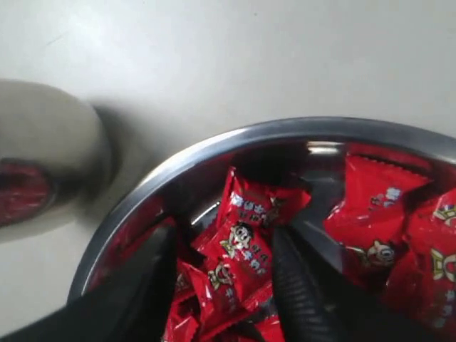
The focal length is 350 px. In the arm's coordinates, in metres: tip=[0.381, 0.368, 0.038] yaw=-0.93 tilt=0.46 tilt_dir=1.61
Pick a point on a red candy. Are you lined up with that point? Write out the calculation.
Red candy: pixel (239, 258)
Where the gripper would land: (254, 223)
Offset right in the image ≈ -0.006 m
Offset up in the image ≈ -0.016 m
Image right, in the arm's axes = (cos(yaw), sin(yaw)) = (cos(-0.93), sin(-0.93)) = (0.598, -0.802)
Image up, in the arm's axes = (-sin(yaw), cos(yaw)) = (0.802, 0.598)
Move = offset right × image right + offset up × image up = -0.006 × (0.598, -0.802) + (-0.016) × (0.802, 0.598) = (-0.016, -0.005) m
New position = tip + move = (0.381, 0.368) + (-0.016, -0.005) = (0.365, 0.363) m
Length of the move = √((-0.016)² + (-0.005)²) = 0.017 m
Lined up (within 0.02 m)? 0.017 < 0.02, so yes
